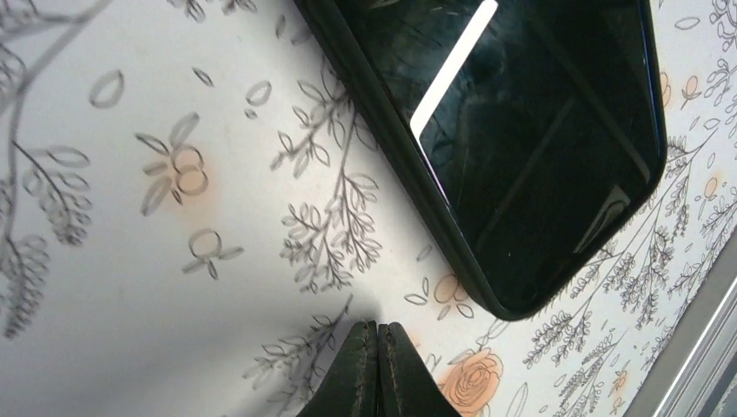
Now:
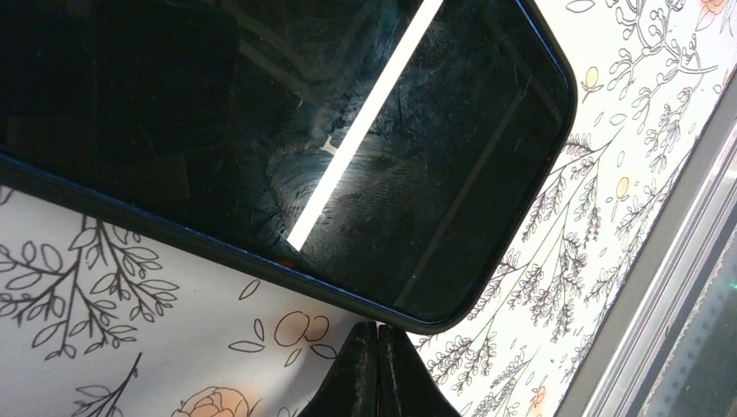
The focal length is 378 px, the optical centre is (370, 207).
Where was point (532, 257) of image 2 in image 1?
[626, 246]
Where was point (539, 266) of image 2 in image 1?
[632, 255]
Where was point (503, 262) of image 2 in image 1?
[603, 249]
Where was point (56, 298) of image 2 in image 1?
[313, 247]
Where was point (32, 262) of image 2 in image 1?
[305, 220]
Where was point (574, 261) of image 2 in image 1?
[662, 253]
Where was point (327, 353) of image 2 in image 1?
[467, 312]
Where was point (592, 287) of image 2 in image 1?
[676, 281]
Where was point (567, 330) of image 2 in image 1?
[650, 319]
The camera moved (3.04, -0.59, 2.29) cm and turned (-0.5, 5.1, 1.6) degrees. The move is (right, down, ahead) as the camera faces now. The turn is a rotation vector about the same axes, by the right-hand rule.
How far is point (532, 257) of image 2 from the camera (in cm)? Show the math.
In image 1: (626, 246)
Lens distortion: small
Without the rotation = (626, 246) rotated by (0.5, -5.1, -1.6) degrees = (580, 234)
Shift in x = 580 - 532 = 48 px
Pixels from centre = 580 - 370 = 210 px
Depth = (focal length · move right - pixels from centre · move ahead) / shift = (378 · 3.04 - 210 · 2.29) / 48 = (1149.12 - 480.9) / 48 = 668.22 / 48 = 13.9 cm
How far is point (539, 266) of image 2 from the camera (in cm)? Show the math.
In image 1: (632, 255)
Lens distortion: small
Without the rotation = (632, 255) rotated by (0.5, -5.1, -1.6) degrees = (586, 243)
Shift in x = 586 - 539 = 47 px
Pixels from centre = 586 - 370 = 216 px
Depth = (focal length · move right - pixels from centre · move ahead) / shift = (378 · 3.04 - 216 · 2.29) / 47 = (1149.12 - 494.64) / 47 = 654.48 / 47 = 13.9 cm
